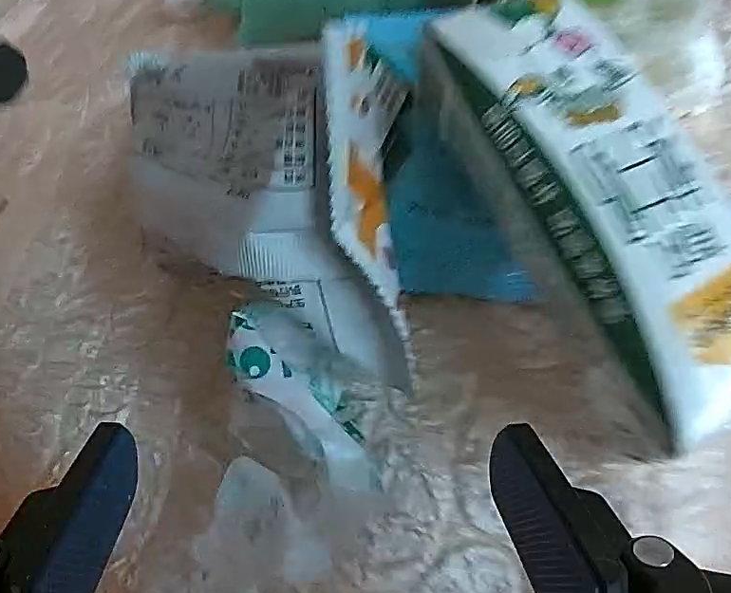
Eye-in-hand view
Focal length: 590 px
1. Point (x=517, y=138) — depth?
12.5 cm
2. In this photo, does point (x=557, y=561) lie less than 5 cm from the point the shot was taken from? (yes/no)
no
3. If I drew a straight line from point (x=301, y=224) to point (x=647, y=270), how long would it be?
7.4 cm
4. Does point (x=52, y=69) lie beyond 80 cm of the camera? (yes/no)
no
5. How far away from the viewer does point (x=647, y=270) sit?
11.2 cm
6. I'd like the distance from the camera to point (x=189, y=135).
15.1 cm
